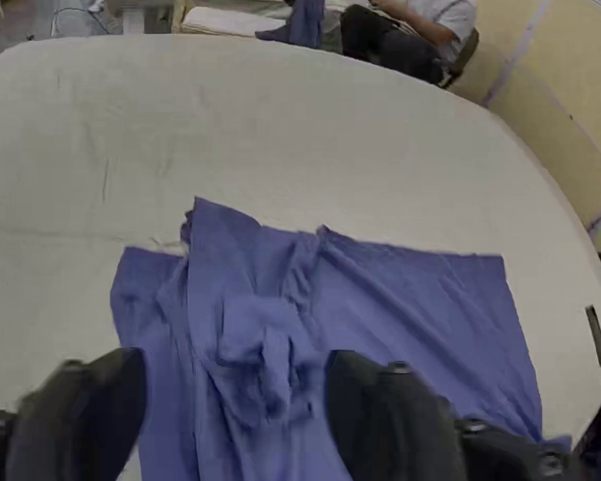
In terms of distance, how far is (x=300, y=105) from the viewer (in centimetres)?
55.2

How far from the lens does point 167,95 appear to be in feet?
1.475

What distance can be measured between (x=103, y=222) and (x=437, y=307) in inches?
17.04

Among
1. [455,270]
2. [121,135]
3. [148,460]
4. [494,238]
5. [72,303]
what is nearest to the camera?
[148,460]

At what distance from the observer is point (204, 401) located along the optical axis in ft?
0.710

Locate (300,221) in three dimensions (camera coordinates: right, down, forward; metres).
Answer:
(0.000, -0.024, 0.379)

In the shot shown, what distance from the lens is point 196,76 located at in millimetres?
515

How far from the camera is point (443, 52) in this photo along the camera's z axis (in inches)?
46.41

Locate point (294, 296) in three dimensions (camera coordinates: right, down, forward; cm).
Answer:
(-0.5, 6.0, 31.2)

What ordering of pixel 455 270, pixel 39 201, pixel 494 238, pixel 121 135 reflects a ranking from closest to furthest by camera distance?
pixel 39 201, pixel 121 135, pixel 455 270, pixel 494 238

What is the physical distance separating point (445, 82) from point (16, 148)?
1.853 metres

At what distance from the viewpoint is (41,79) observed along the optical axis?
1.251 feet

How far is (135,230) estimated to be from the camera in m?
0.295

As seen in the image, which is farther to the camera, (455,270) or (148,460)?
(455,270)

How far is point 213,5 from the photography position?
1260mm

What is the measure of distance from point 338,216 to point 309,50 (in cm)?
65.5

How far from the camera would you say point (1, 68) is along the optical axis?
36.4cm

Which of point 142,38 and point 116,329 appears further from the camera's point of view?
point 142,38

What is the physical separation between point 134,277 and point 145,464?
17.7 cm

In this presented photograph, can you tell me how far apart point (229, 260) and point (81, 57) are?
24.98 inches

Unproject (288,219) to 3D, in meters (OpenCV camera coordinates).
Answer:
(-0.015, -0.027, 0.375)

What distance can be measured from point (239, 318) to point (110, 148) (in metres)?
0.303

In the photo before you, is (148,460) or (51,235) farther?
(51,235)
